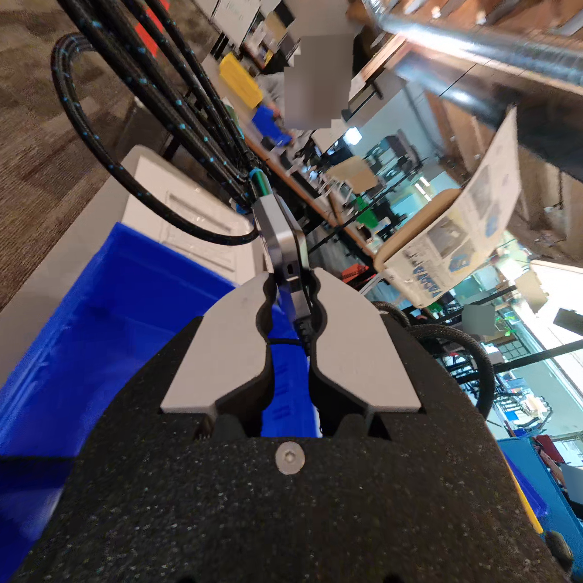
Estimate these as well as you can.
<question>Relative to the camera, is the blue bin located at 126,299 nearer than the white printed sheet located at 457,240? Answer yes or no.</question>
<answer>yes</answer>
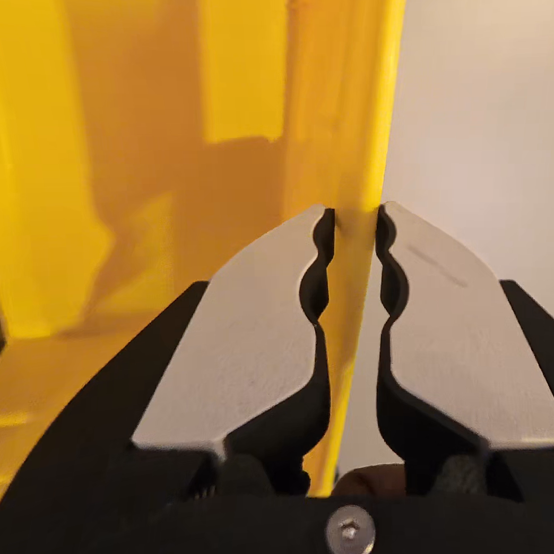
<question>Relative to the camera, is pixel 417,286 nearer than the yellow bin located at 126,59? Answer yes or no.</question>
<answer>yes</answer>
